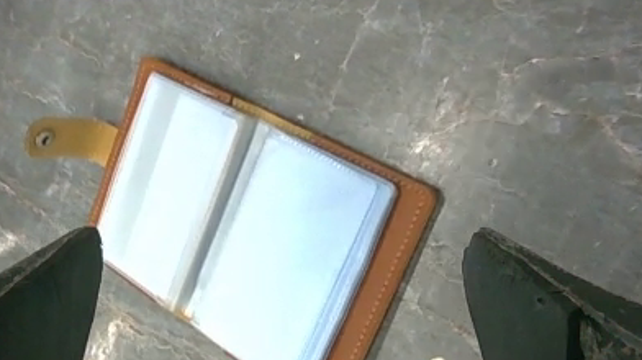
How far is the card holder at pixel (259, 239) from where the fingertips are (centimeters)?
11.9 centimeters

